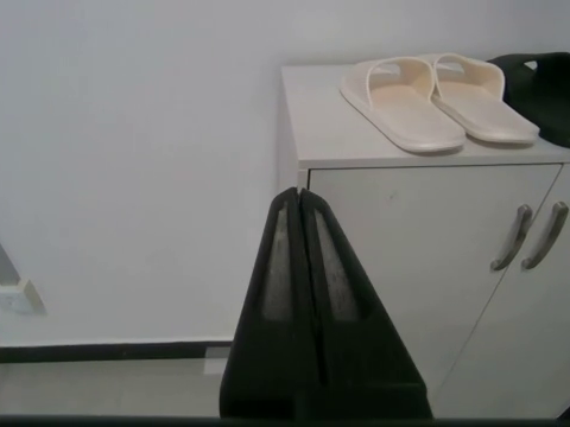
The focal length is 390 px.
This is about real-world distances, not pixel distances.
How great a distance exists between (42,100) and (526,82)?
0.563 meters

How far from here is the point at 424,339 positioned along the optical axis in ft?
1.542

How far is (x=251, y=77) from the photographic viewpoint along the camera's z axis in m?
0.496

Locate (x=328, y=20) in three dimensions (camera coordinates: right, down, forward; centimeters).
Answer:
(5.1, -23.4, 47.0)

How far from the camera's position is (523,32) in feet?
1.678

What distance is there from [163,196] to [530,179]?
46.8 centimetres

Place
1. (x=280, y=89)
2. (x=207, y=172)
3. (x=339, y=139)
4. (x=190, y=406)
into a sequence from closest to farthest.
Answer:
(x=339, y=139), (x=280, y=89), (x=207, y=172), (x=190, y=406)

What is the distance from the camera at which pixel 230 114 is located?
520 mm

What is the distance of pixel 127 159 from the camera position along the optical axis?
54.3 cm

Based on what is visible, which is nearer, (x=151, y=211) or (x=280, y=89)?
(x=280, y=89)

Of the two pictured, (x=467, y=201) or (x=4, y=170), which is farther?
(x=4, y=170)

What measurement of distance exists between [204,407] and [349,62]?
2.261ft

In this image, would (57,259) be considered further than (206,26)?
Yes

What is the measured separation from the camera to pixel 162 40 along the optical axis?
0.459 metres

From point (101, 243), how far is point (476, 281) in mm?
553

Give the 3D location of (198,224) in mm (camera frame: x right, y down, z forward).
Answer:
(-141, 19, 621)

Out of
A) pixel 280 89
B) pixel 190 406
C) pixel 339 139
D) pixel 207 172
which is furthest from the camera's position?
pixel 190 406

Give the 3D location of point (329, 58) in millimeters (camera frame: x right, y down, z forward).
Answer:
(56, -197, 495)

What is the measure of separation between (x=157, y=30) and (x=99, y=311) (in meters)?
0.536

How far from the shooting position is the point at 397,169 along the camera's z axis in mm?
312

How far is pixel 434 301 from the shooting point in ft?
1.386

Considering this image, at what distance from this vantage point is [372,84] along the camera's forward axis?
37.1 centimetres

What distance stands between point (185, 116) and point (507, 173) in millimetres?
384
